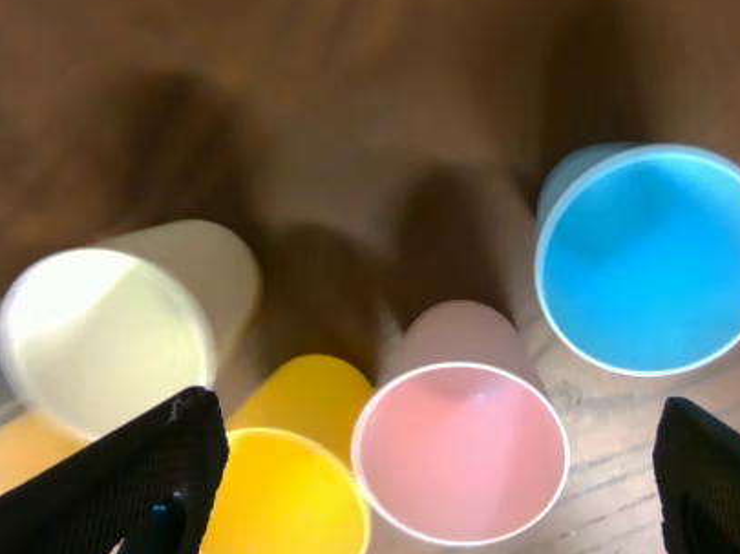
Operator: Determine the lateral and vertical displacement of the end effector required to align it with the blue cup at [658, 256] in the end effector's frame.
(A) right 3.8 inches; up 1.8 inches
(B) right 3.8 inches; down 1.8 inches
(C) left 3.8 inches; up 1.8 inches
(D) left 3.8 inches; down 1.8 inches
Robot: (B) right 3.8 inches; down 1.8 inches
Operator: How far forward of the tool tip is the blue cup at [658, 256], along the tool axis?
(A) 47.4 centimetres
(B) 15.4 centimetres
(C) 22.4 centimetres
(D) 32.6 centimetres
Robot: (B) 15.4 centimetres
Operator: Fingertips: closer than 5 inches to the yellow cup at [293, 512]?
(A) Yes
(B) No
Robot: (B) No
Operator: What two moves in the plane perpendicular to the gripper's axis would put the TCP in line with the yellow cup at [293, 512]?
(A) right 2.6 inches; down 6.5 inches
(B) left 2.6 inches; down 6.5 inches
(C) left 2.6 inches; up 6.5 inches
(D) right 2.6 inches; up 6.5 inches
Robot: (B) left 2.6 inches; down 6.5 inches
